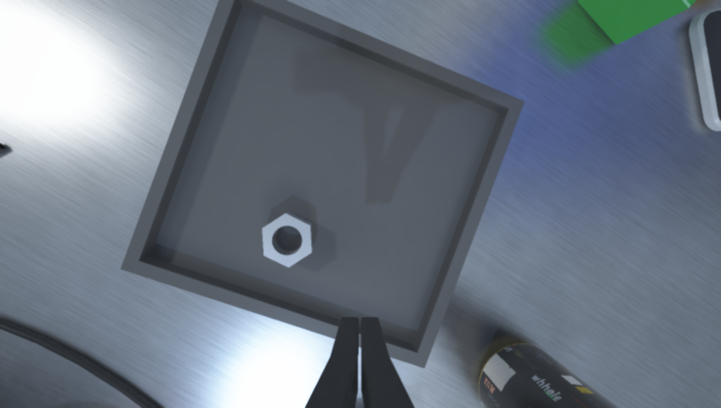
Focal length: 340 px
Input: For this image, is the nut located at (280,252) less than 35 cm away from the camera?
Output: yes
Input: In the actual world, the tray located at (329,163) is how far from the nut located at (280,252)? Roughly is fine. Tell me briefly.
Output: About 6 cm.
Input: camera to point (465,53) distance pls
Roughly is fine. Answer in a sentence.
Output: The camera is 20 cm from point (465,53).
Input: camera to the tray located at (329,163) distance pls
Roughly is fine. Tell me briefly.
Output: Approximately 20 cm.
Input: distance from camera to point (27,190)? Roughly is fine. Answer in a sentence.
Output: It's roughly 19 cm from the lens.
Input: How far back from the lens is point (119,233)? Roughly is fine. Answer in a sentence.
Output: It's about 19 cm away.
